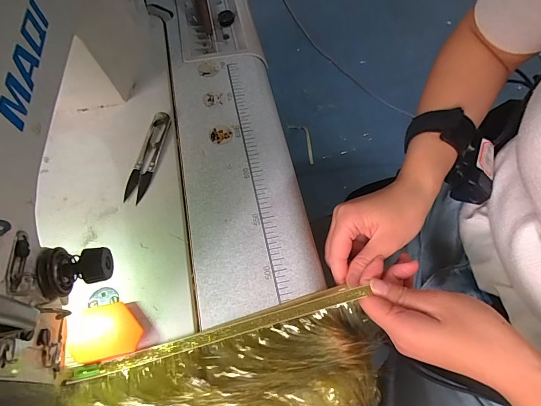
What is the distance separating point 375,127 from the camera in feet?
4.08

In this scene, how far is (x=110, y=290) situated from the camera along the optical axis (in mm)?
284

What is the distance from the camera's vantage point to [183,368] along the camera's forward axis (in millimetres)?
252

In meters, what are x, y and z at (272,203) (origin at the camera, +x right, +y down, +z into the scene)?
(0.002, 0.001, 0.321)

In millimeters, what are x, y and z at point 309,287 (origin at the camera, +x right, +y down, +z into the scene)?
(33, 71, 287)

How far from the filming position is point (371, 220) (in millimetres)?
294

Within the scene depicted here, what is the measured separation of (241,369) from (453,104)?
0.31 metres

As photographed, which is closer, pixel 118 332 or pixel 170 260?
pixel 118 332

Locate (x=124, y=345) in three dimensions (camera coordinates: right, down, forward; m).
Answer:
(-0.109, 0.107, 0.257)

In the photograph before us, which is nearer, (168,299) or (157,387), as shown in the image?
(157,387)

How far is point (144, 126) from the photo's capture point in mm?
358

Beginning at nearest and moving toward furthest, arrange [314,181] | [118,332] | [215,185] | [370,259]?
[118,332] → [370,259] → [215,185] → [314,181]

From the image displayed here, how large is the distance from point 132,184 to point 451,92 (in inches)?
12.70

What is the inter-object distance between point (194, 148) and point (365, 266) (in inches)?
7.87

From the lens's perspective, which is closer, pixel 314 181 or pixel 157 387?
pixel 157 387

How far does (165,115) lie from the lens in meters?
0.36

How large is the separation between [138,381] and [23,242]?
0.490 feet

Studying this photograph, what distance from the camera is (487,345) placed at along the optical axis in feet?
0.74

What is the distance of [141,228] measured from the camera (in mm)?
309

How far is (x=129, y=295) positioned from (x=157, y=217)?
0.07 meters

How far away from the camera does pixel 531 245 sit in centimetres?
28.7

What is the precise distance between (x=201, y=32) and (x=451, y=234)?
0.39 metres

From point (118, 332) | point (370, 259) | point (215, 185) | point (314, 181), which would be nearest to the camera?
point (118, 332)
